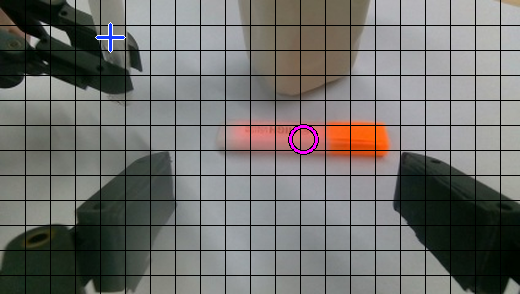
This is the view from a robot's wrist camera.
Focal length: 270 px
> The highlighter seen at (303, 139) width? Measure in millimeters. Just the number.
22
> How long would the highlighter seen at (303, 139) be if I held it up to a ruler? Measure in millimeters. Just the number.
118
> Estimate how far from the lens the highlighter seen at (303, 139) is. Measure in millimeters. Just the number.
186
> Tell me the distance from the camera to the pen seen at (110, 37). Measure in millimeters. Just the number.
134
